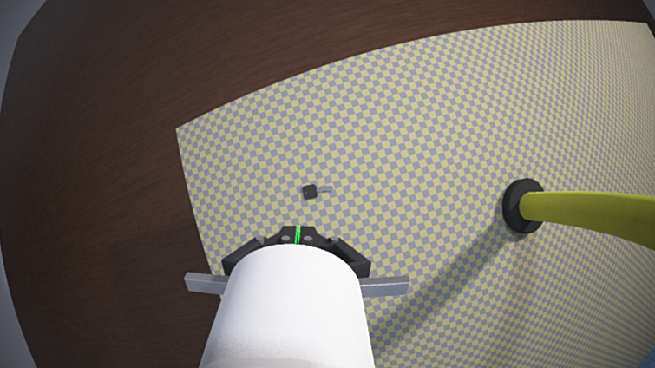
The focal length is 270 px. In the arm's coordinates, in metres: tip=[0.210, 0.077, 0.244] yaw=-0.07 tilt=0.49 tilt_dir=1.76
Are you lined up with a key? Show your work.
Key: pixel (314, 190)
Where the gripper would land: (329, 217)
Gap right in the picture: about -0.021 m
Gap up in the picture: about 0.040 m
Picture right, in the arm's axes = (cos(yaw), sin(yaw)) = (cos(-0.07), sin(-0.07)) = (0.998, -0.070)
Picture up, in the arm's axes = (-sin(yaw), cos(yaw)) = (0.070, 0.998)
Move = gap right * picture right + gap up * picture up = -0.021 * (0.998, -0.070) + 0.040 * (0.070, 0.998) = (-0.018, 0.041) m
New position = tip + move = (0.210, 0.077) + (-0.018, 0.041) = (0.192, 0.118) m
Length of the move = sqrt((-0.018)^2 + 0.041^2) = 0.045 m
Lined up (within 0.02 m)? 0.045 >= 0.02, so no
